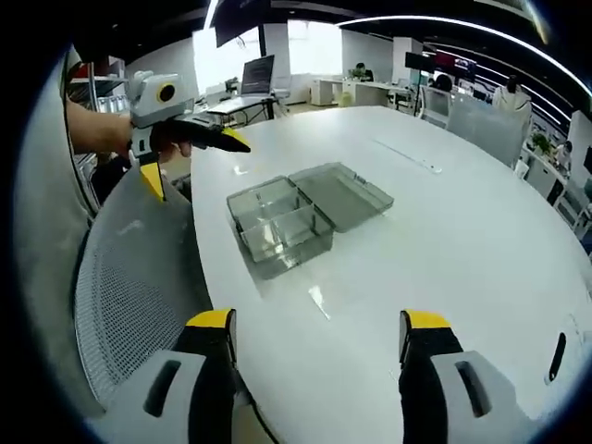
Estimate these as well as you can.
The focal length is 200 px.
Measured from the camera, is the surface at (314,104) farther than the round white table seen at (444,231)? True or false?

True.

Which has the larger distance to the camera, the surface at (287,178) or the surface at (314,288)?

The surface at (287,178).

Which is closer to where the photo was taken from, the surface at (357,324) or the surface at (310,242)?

The surface at (357,324).

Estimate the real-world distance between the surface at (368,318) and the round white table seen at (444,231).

About 0.220 m.

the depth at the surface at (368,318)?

About 0.209 m.

